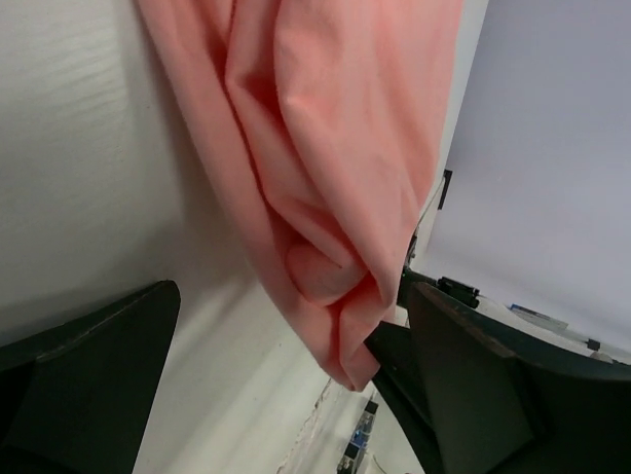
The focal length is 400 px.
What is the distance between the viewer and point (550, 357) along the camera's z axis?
76 mm

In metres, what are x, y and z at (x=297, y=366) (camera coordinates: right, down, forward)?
(-0.015, 0.107, 0.331)

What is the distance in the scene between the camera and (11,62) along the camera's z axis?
0.257 ft

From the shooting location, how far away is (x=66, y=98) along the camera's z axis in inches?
3.55

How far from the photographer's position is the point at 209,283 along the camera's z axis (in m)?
0.170

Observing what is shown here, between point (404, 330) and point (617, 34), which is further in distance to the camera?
point (617, 34)

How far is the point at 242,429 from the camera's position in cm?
26.4

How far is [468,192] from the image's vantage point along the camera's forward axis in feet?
2.762

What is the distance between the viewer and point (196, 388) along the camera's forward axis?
0.190 m

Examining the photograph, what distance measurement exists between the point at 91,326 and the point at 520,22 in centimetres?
75.0

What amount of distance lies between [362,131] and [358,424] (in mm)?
905

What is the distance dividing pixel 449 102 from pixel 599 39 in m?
0.255

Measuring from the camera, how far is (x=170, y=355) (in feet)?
0.528

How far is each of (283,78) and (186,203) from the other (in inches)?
2.18

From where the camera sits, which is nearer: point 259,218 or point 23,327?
point 23,327

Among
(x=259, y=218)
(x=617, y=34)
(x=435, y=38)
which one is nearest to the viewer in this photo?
(x=259, y=218)

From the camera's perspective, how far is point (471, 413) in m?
0.093

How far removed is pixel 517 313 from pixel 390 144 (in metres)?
0.832

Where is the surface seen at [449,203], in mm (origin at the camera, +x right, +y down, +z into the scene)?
(289, -73, 874)

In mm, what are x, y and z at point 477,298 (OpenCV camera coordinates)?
(229, 87, 570)

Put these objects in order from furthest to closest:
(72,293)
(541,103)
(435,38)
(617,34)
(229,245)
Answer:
(541,103) > (617,34) > (435,38) > (229,245) > (72,293)

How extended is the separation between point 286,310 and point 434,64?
0.179 meters

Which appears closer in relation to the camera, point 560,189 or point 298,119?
point 298,119
